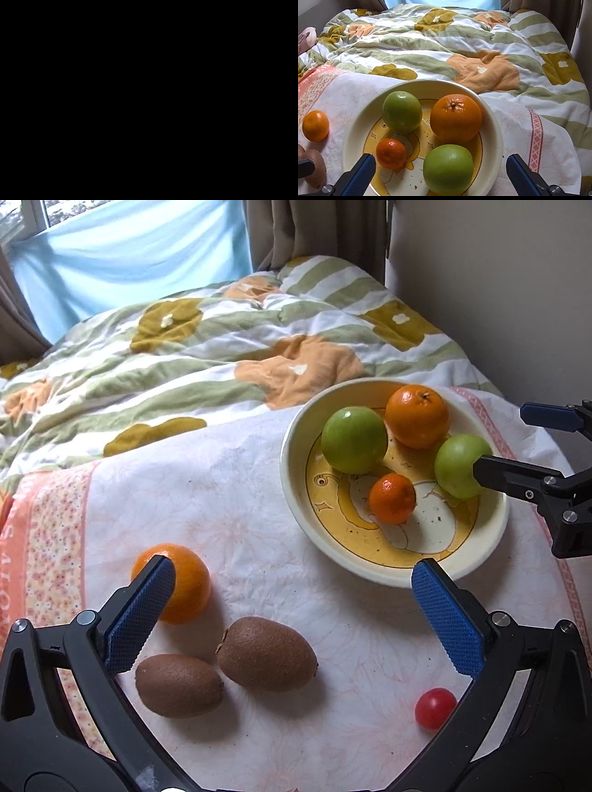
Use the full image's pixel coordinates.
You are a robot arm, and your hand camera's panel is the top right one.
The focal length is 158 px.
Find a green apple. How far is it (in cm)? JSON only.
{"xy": [402, 111], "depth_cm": 17.9}
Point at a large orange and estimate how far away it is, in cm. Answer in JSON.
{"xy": [455, 118], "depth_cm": 16.1}
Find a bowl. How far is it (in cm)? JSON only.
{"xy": [493, 120], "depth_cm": 17.4}
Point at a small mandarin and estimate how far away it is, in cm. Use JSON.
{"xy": [391, 154], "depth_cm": 16.2}
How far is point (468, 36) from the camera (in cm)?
62.0
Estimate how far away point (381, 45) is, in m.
0.743
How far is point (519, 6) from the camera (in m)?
0.741
